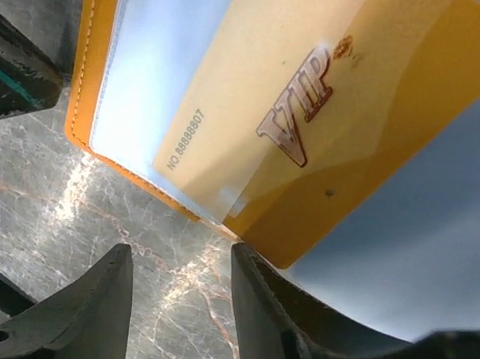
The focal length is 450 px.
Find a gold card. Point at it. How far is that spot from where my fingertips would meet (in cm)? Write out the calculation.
Where the fingertips would meet: at (182, 252), depth ≈ 14.9 cm
Gold card: at (357, 51), depth ≈ 9.9 cm
Forward = object depth - fingertip depth = 9.9 - 14.9 = -5.0 cm
Right of the fingertips ≈ 3.9 cm
Down from the fingertips ≈ -5.0 cm
Straight-line distance = √(forward² + right² + down²) = √((-5.0)² + 3.9² + (-5.0)²) = 8.1 cm
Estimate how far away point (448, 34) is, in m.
0.090
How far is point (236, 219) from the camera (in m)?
0.140
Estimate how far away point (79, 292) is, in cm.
9.9
